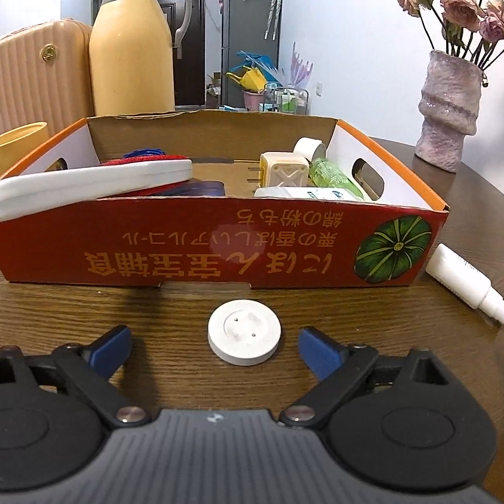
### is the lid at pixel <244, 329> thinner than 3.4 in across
yes

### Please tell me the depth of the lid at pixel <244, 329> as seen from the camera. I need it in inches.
roughly 6 in

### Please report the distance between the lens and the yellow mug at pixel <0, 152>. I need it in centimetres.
roughly 25 cm

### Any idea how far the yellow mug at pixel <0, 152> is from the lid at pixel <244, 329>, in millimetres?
roughly 327 mm

